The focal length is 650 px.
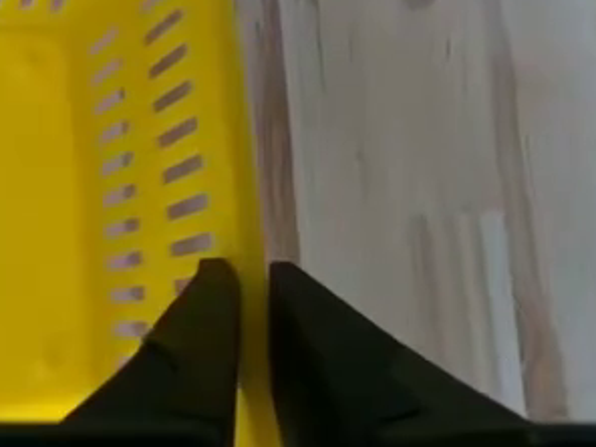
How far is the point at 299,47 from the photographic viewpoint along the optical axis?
1.020 ft

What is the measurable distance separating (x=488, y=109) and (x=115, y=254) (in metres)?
0.199

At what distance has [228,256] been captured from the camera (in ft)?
0.343

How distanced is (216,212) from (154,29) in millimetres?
47

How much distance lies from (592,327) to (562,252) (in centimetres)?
3.2

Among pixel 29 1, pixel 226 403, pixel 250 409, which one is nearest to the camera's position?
pixel 226 403

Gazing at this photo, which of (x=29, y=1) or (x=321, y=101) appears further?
(x=321, y=101)

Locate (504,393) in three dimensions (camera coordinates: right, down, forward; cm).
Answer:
(8.4, 7.0, 29.1)

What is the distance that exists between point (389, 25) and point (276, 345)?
24.1 cm

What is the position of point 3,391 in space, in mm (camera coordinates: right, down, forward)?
(-69, 39, 147)

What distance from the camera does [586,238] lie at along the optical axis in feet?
0.939

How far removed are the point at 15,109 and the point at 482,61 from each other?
21.1 cm

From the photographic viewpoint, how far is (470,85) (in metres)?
0.296

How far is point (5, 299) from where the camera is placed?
0.487 feet

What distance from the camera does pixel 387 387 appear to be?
6.8 cm

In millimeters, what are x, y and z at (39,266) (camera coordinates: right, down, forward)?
(-63, 11, 153)

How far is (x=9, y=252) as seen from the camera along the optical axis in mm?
149

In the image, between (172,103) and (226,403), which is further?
(172,103)

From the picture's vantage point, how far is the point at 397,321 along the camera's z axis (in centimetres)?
30.0

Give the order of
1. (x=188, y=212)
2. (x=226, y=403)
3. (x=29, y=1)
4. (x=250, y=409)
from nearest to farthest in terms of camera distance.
(x=226, y=403), (x=250, y=409), (x=188, y=212), (x=29, y=1)

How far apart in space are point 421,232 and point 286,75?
0.096 meters

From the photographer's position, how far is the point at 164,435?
0.036 metres

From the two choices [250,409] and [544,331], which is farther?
[544,331]
